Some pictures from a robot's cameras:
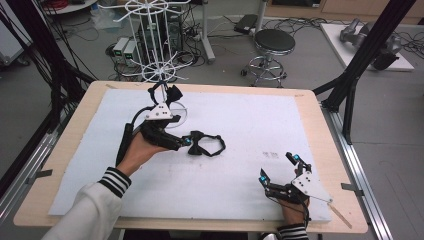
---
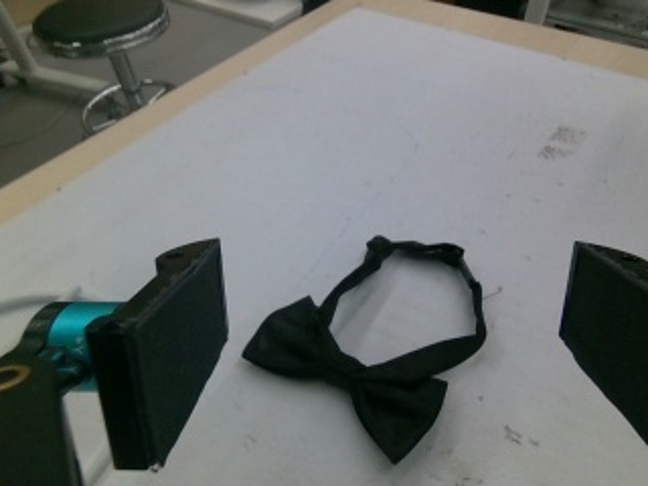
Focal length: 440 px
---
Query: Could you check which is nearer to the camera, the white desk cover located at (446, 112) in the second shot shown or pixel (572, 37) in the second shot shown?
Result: the white desk cover located at (446, 112) in the second shot shown
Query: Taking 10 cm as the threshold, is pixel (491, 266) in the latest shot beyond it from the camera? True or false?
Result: true
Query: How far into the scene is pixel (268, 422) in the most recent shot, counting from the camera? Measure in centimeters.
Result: 21.0 cm
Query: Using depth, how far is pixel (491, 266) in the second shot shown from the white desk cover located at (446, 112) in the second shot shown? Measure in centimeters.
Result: 16.8 cm
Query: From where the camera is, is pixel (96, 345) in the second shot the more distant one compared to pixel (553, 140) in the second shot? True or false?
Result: false
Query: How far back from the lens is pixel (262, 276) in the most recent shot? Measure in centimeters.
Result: 26.8 cm
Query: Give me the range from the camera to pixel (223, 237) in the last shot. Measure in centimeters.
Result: 29.0 cm
